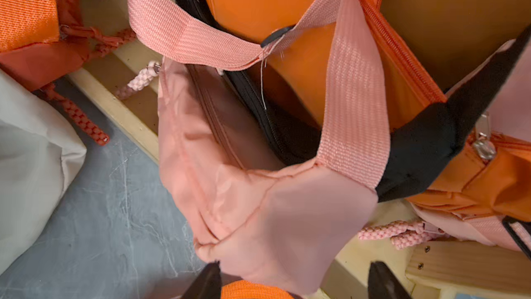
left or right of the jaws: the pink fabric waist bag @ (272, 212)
Left
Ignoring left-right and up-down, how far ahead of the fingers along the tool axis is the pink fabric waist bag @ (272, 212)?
3.4 cm
